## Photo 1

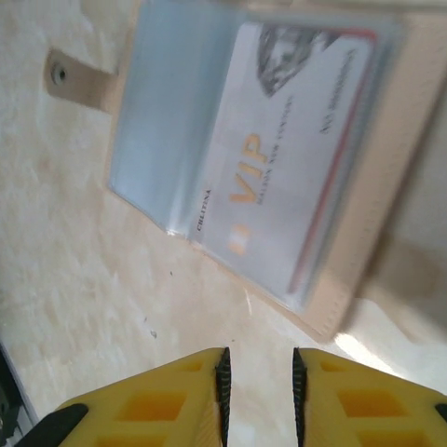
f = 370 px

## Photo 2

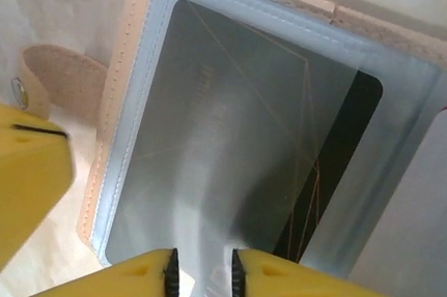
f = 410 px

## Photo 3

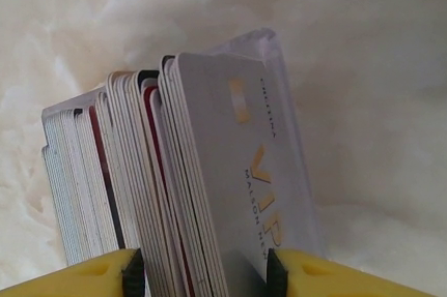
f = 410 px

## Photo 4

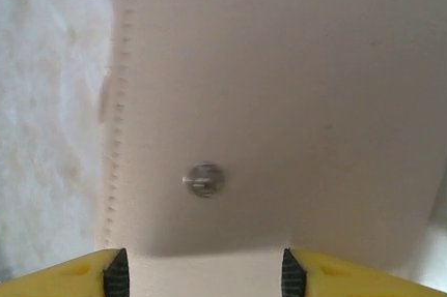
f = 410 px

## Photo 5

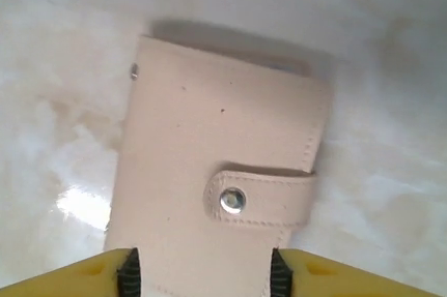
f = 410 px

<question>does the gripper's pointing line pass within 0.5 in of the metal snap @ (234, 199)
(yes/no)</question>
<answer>No.</answer>
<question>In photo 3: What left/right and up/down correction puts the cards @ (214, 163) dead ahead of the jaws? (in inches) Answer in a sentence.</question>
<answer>Aiming the tool tip at the cards @ (214, 163) without moving forward requires 0.1 in right and 0.7 in up.</answer>
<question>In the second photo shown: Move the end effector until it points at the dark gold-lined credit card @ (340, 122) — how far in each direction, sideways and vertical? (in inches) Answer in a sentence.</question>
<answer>Aiming the tool tip at the dark gold-lined credit card @ (340, 122) without moving forward requires 1.1 in right and 1.3 in up.</answer>
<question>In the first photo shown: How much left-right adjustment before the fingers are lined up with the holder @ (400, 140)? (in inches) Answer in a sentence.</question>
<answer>Seen from the wrist camera, the holder @ (400, 140) is offset from the fingertips by 1.6 in right.</answer>
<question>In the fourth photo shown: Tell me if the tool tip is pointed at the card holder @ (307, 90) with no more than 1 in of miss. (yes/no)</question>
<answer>No.</answer>
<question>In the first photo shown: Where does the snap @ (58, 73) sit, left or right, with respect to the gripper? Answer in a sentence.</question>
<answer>Horizontally, the snap @ (58, 73) is offset from the gripper to the left.</answer>
